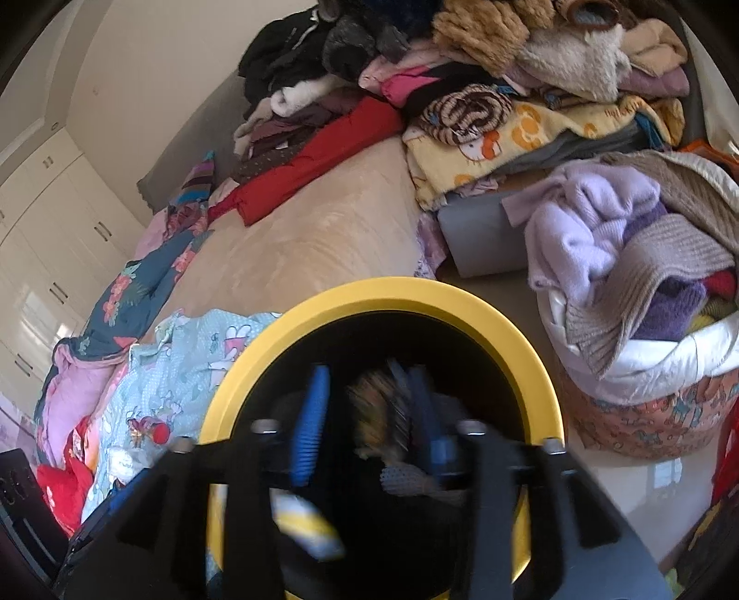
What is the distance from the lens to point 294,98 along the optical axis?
629 millimetres

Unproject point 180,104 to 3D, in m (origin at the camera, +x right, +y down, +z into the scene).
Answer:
(-1.255, -1.336, 1.230)

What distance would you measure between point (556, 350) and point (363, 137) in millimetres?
613

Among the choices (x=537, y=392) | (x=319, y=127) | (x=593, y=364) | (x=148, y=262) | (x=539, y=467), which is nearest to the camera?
(x=539, y=467)

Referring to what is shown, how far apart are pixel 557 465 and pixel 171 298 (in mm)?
1045

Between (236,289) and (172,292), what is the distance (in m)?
0.580

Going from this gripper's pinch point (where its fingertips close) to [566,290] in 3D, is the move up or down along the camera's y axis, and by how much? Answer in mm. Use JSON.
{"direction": "up", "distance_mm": 52}

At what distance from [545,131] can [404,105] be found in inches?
13.68

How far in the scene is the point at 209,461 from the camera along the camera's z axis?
6.5 centimetres

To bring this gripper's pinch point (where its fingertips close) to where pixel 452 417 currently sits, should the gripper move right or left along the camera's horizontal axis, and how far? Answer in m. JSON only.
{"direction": "right", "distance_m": 0.027}

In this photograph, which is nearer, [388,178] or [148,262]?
[388,178]

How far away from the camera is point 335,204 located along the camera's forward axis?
494 mm

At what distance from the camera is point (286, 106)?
65.6 centimetres

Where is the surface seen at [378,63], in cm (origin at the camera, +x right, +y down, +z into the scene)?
(2.6, -57.1, 49.6)

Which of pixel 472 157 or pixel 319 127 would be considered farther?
pixel 319 127

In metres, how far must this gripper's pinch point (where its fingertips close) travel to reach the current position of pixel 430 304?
0.089

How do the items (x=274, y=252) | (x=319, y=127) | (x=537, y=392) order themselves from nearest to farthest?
(x=537, y=392), (x=274, y=252), (x=319, y=127)

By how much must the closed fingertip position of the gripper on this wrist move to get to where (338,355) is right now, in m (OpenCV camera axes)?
(-0.027, 0.011, 0.128)

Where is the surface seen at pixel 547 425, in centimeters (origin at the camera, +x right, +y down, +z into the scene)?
(8.9, 6.1, 11.0)

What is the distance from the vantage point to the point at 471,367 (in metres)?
0.185

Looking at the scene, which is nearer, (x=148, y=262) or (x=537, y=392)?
(x=537, y=392)

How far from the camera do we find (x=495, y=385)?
0.163 meters

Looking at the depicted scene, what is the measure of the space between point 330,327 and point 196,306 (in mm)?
491

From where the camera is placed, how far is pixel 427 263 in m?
0.677

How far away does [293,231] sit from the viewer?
19.41 inches

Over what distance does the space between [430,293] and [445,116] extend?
1.604ft

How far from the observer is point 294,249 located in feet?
1.456
